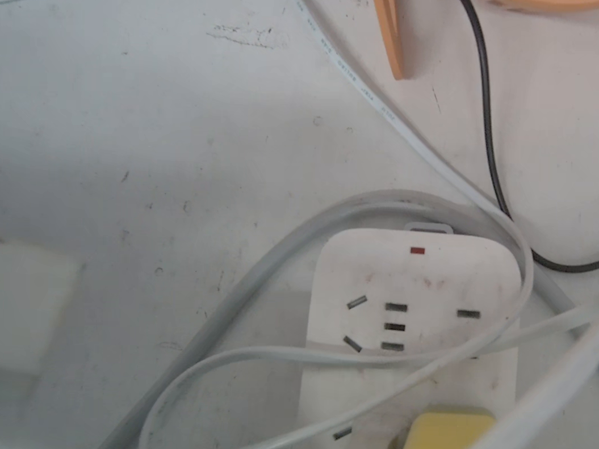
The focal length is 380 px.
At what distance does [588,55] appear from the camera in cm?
14.5

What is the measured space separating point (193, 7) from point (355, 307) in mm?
158

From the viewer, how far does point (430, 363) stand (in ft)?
0.378

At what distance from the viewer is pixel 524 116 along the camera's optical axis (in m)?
0.148

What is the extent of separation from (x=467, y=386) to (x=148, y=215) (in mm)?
153

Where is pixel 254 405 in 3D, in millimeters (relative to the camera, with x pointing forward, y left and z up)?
(159, 17, -70)

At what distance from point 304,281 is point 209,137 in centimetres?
7.7

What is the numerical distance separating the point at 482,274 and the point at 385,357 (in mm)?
44

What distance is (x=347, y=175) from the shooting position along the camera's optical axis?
16.8 centimetres

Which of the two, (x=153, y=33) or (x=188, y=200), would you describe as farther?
(x=153, y=33)

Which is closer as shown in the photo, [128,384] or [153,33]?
[128,384]

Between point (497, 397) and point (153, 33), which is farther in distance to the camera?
point (153, 33)

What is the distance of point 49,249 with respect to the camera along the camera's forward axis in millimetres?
206

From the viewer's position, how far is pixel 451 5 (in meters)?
0.170

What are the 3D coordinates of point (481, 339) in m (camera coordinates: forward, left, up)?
(0.110, -0.058, -0.035)

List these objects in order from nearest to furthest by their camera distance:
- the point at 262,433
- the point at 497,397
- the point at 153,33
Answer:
the point at 497,397 → the point at 262,433 → the point at 153,33

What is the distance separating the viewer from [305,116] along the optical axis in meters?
0.181

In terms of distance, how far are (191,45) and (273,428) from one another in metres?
0.166

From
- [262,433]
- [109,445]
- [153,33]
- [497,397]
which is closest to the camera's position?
[497,397]

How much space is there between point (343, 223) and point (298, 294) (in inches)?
1.32

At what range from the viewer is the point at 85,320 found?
0.192 metres

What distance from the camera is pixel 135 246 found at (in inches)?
7.60

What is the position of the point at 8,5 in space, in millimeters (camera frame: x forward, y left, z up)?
(245, 134, 96)
